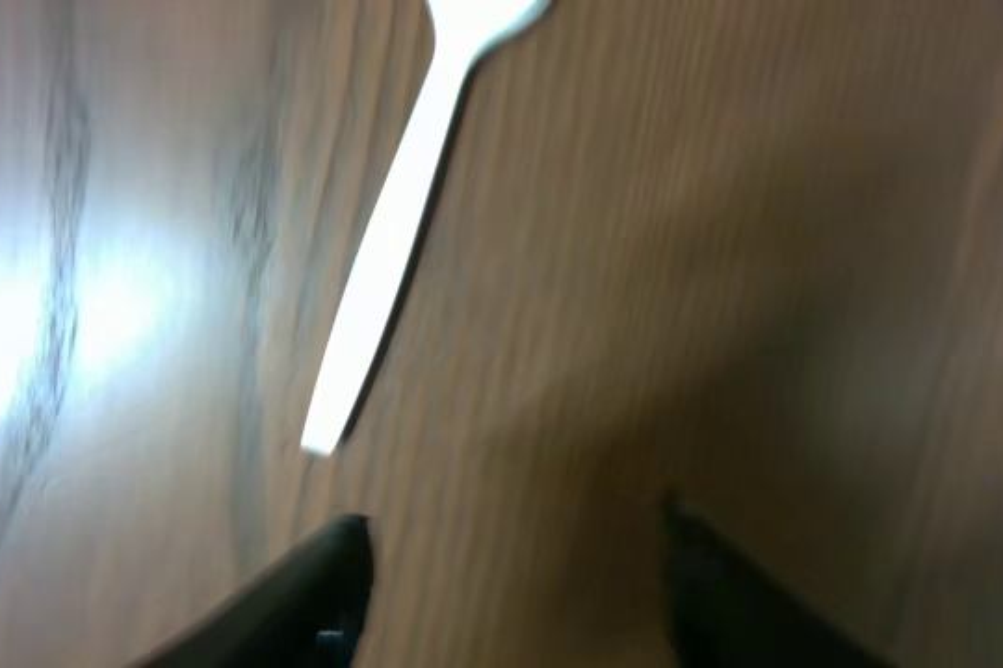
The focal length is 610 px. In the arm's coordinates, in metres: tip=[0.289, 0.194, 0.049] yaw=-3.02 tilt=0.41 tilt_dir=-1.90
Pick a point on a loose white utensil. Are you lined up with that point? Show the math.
Loose white utensil: pixel (387, 251)
Where the gripper would land: (460, 443)
Gap right in the picture ~ -0.018 m
Gap up in the picture ~ 0.049 m
Picture right, in the arm's axes = (cos(yaw), sin(yaw)) = (cos(-3.02), sin(-3.02)) = (-0.993, -0.121)
Picture up, in the arm's axes = (-sin(yaw), cos(yaw)) = (0.121, -0.993)
Move = gap right * picture right + gap up * picture up = -0.018 * (-0.993, -0.121) + 0.049 * (0.121, -0.993) = (0.024, -0.046) m
Target = tip + move = (0.289, 0.194) + (0.024, -0.046) = (0.313, 0.148) m
Distance to move = sqrt(0.024**2 + (-0.046)**2) = 0.052 m
Lined up (within 0.02 m)? 0.052 >= 0.02, so no
